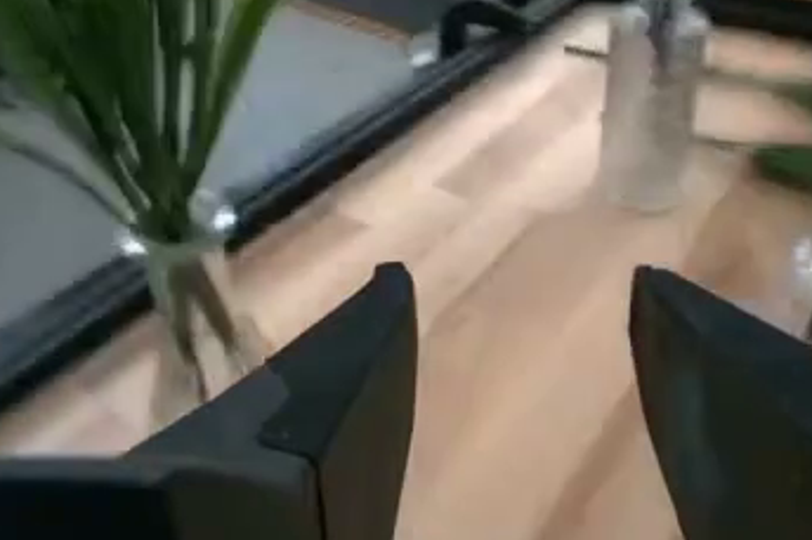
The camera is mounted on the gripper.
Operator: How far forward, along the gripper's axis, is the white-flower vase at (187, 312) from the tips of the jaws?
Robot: Around 11.2 centimetres.
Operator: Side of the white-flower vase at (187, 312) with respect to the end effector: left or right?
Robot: Left.
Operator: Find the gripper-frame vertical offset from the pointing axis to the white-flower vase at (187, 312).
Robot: 7.0 centimetres down.
